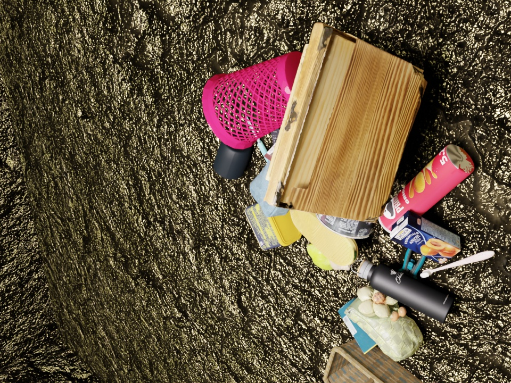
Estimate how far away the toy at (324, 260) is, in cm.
121.2
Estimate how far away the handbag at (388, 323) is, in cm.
110.8
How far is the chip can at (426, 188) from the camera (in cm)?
96.5
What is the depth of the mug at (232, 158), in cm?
130.7
